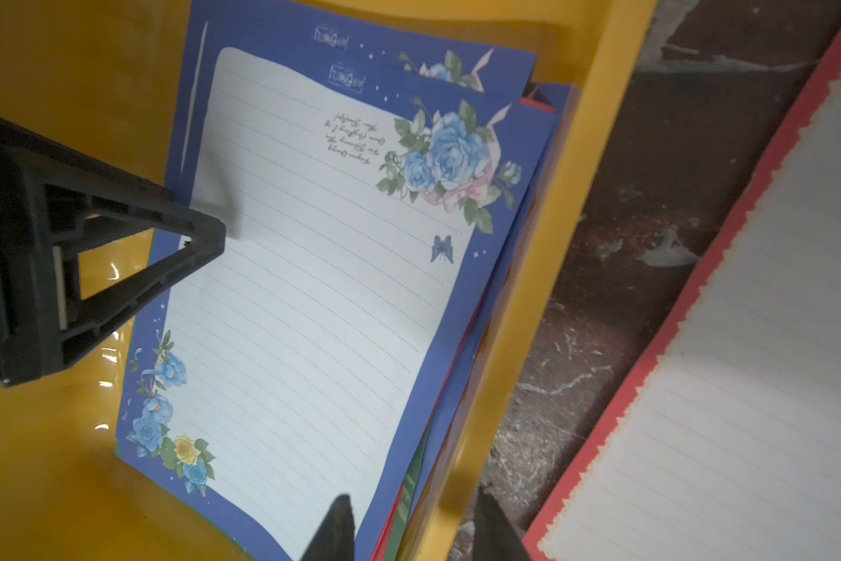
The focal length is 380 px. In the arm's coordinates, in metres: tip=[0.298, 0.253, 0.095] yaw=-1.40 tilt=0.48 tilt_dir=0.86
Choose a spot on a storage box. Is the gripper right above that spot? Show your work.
Storage box: at (99, 555)
Spot straight below the gripper: (421, 499)
Gap right in the picture ≈ -0.205 m
Gap up in the picture ≈ -0.099 m
Picture right, in the arm's axes = (cos(yaw), sin(yaw)) = (cos(-1.40), sin(-1.40)) = (0.170, -0.985)
Picture up, in the arm's axes = (-sin(yaw), cos(yaw)) = (0.985, 0.170)
Move = gap right × picture right + gap up × picture up = -0.205 × (0.170, -0.985) + (-0.099) × (0.985, 0.170) = (-0.132, 0.185) m
Goal = tip + move = (0.298, 0.253) + (-0.132, 0.185) = (0.166, 0.438) m
Length of the move = √((-0.132)² + 0.185²) = 0.227 m
Lined up (within 0.02 m)? 0.227 ≥ 0.02, so no
